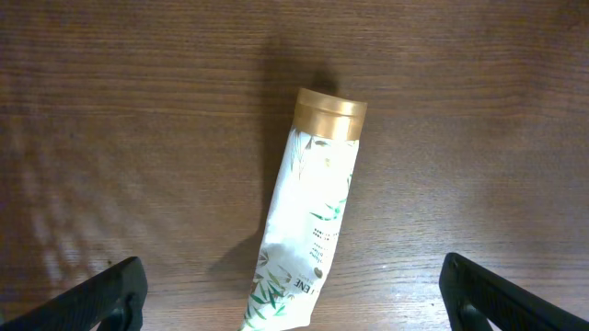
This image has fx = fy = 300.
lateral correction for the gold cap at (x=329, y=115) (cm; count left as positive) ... -2.2
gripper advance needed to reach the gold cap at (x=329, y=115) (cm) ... 10.9
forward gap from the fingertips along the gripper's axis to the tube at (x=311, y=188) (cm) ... 10.6
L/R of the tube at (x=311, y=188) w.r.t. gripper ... right
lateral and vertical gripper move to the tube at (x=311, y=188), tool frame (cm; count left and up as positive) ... -1.2, -3.1
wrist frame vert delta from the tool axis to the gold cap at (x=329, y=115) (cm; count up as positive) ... 1.9
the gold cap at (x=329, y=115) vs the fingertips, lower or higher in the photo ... higher
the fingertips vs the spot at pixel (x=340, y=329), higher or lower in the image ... higher
